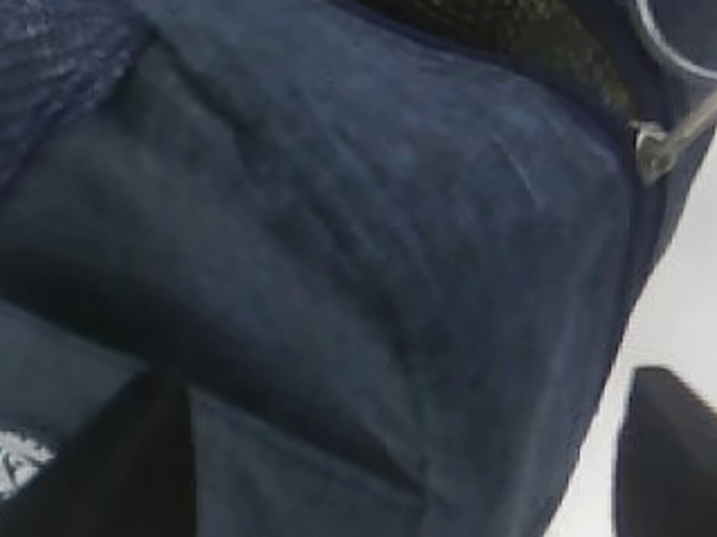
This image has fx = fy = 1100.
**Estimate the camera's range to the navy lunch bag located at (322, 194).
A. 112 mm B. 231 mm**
A

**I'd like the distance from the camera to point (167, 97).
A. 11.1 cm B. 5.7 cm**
A

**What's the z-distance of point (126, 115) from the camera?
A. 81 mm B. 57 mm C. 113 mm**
C

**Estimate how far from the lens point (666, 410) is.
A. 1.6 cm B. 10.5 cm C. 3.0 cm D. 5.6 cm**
B

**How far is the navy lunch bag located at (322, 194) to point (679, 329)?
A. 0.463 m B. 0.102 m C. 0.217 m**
C

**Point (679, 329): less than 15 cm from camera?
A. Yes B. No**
B

